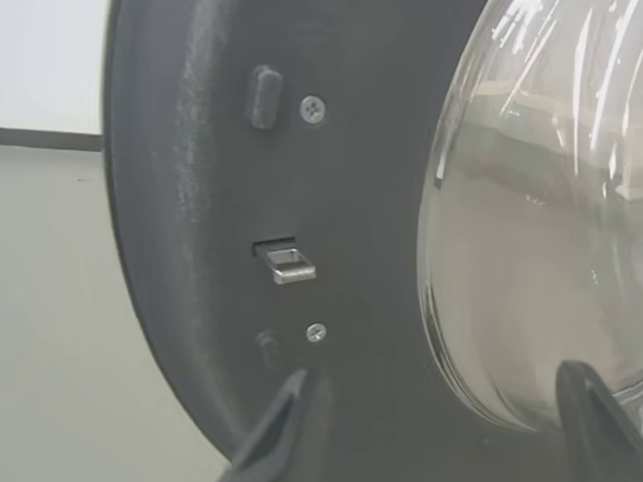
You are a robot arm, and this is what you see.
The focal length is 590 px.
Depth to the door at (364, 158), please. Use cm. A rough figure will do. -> ~16cm
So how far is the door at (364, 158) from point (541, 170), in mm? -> ~52mm
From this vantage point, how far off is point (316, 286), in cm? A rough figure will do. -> ~17cm
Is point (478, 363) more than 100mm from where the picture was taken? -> yes
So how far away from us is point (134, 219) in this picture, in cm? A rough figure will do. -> ~16cm
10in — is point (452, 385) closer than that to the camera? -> yes
